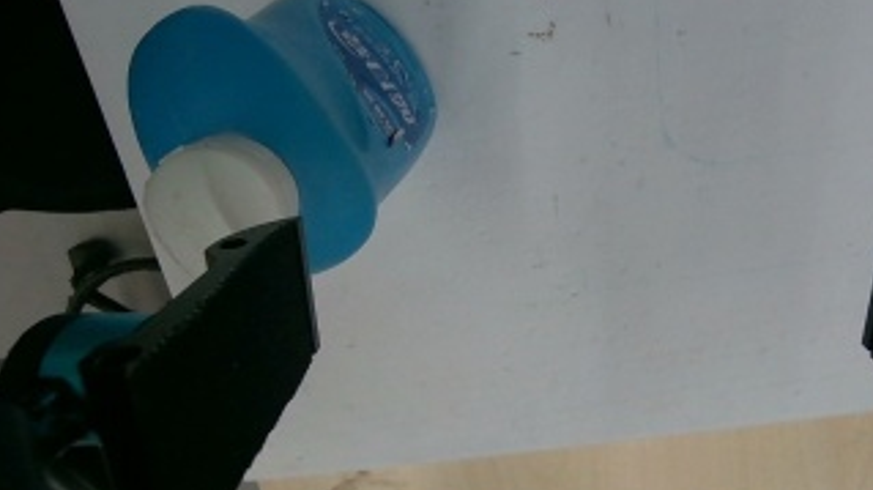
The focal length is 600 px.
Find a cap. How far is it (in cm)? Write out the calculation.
Location: (214, 198)
Edge pixels: (149, 237), (276, 156)
Size in the image = √((276 − 149)² + (237 − 156)²) = 151 px
Real size ≈ 3.3 cm
Distance from the camera = focal length × real size ÷ size in the image = 600 × 3.3 ÷ 151 = 13.1 cm
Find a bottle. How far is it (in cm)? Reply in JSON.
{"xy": [288, 121], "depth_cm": 15.7}
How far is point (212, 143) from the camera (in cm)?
13.7
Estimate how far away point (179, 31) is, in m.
0.159
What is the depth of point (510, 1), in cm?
30.4
